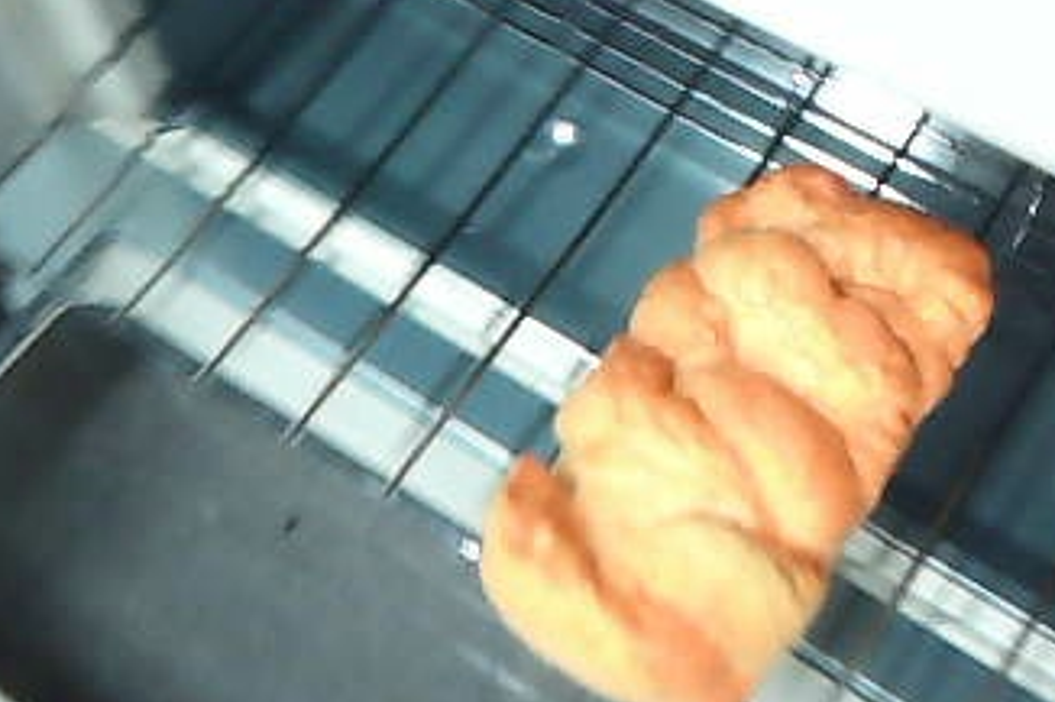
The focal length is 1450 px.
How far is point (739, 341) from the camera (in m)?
0.241
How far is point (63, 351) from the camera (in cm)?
38.5
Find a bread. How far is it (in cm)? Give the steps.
Position in the image: (736, 431)
Opposite edges: (580, 677), (869, 198)
Span in the image = sqrt((869 - 580)**2 + (677 - 198)**2) = 559 px
Actual span ~ 9.6 cm
Distance from the camera = focal length * actual span / span in the image = 1450 * 9.6 / 559 = 24.9 cm
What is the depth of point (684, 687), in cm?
23.3
